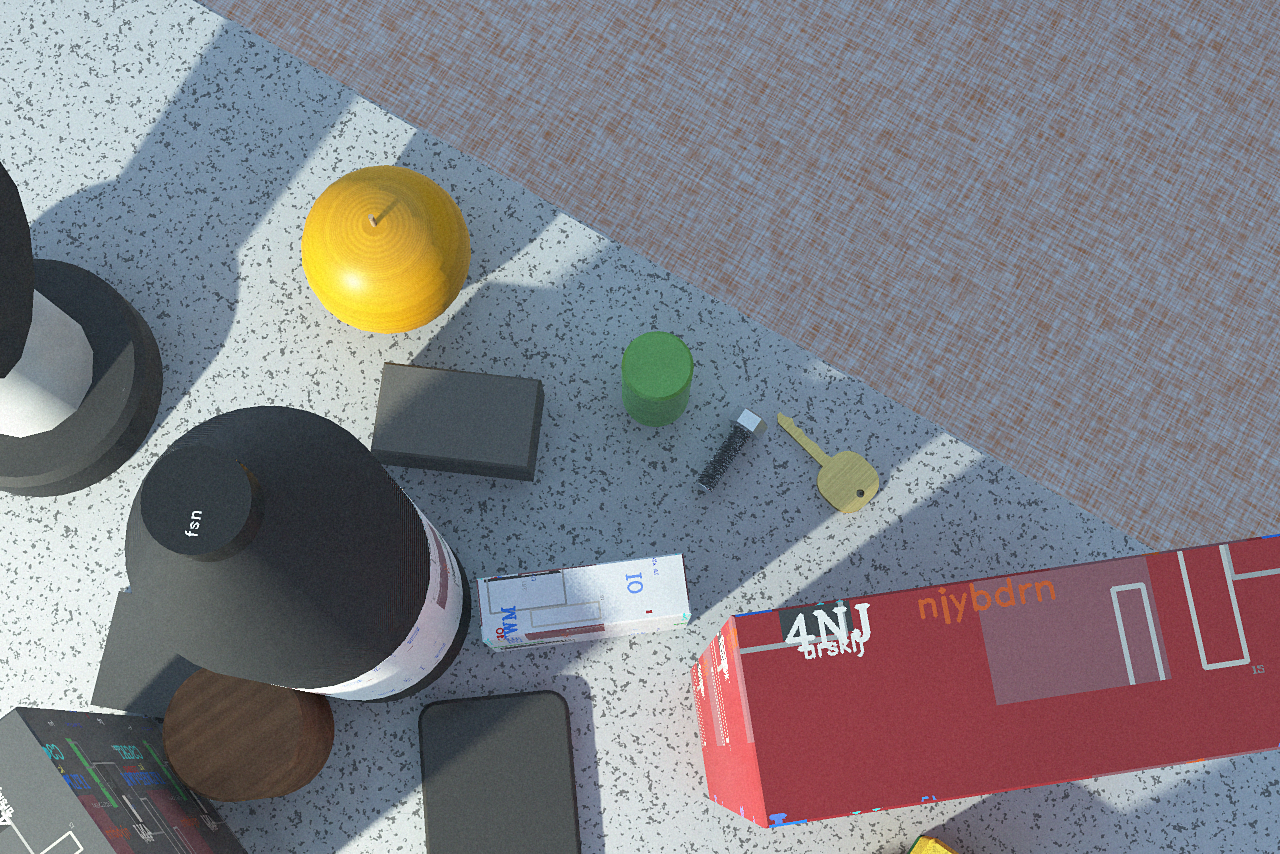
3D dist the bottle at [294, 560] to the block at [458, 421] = 10.1 inches.
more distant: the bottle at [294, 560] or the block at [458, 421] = The block.
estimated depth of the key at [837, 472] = 28.9 inches.
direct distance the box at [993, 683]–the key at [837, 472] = 12.1 inches.
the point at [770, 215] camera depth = 62.6 inches.
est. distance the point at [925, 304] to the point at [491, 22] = 21.4 inches.
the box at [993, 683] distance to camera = 16.9 inches.
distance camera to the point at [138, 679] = 27.9 inches.
